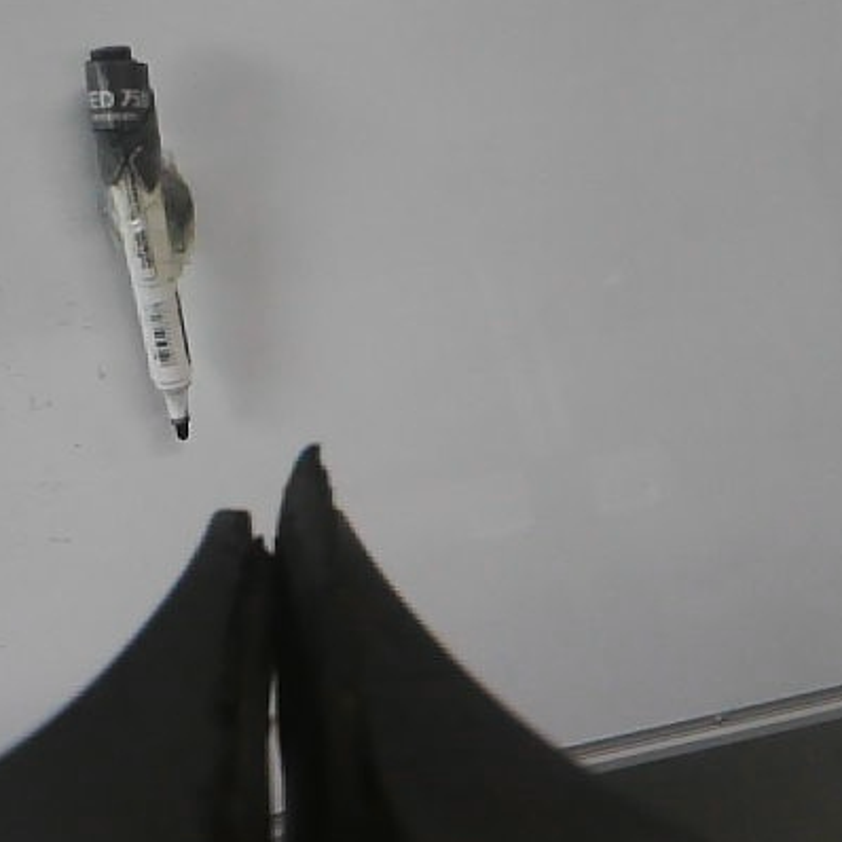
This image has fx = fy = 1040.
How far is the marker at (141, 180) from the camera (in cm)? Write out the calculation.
Actual span ≈ 10.3 cm
Opposite edges: (105, 47), (189, 355)
Apparent span = sqrt((189 - 105)^2 + (355 - 47)^2) = 319 px
Depth = focal length * actual span / apparent span = 1040 * 10.3 / 319 = 33.6 cm
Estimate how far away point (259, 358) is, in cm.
37.8
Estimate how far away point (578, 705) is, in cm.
45.6
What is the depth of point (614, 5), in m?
0.347
